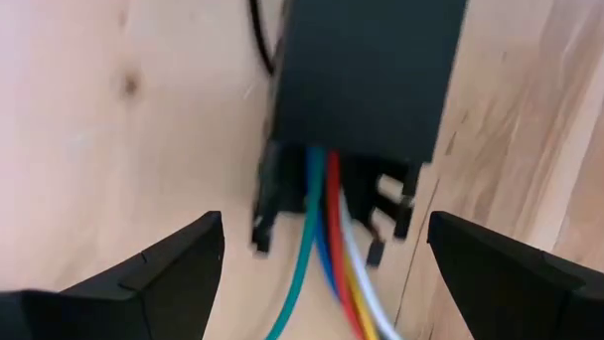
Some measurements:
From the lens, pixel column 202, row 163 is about 0.134 m away.
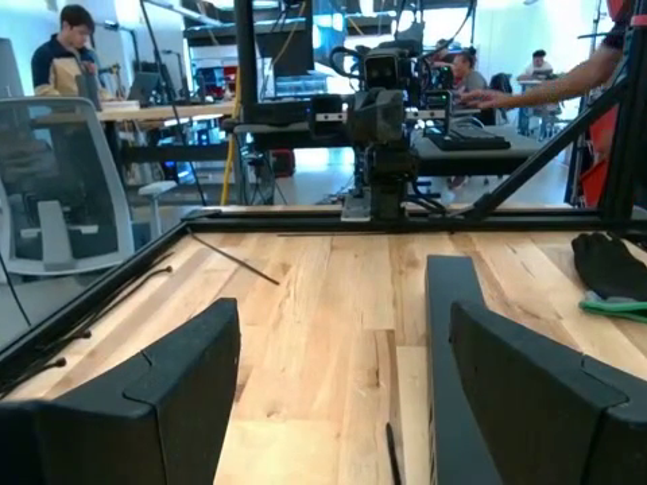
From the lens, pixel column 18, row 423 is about 0.034 m away.
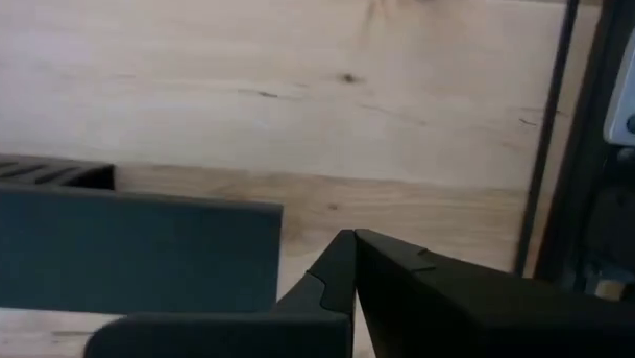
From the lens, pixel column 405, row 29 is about 0.157 m away.
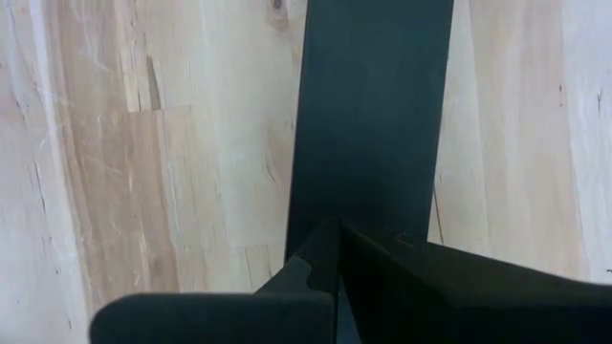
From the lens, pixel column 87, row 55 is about 0.157 m away.
